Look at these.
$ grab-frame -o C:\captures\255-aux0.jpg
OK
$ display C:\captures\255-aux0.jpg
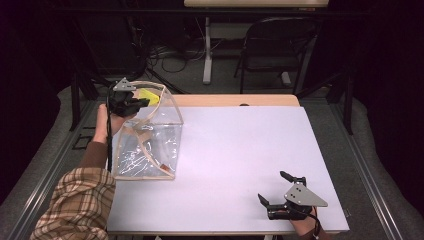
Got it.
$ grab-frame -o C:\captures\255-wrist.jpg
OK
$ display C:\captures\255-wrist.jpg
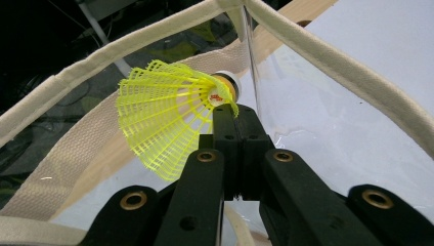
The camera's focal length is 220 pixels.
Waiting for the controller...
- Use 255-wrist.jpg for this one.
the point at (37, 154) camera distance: 116.3 centimeters
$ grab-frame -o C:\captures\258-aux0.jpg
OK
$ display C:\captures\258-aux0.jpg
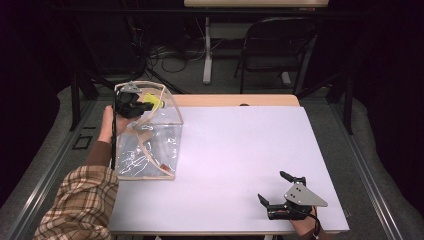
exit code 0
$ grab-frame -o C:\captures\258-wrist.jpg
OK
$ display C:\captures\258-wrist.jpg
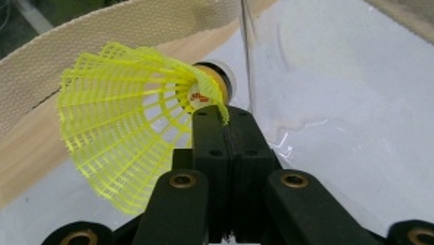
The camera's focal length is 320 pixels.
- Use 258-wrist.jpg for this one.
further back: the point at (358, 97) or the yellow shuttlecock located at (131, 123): The point at (358, 97)
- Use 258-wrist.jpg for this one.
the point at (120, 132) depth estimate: 16.0 centimeters
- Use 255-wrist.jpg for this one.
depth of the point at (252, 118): 10.9 centimeters
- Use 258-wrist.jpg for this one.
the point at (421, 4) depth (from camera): 6.9 centimeters
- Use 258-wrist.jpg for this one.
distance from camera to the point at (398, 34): 33.1 centimeters
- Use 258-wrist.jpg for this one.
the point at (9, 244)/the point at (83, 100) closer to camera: The point at (83, 100)
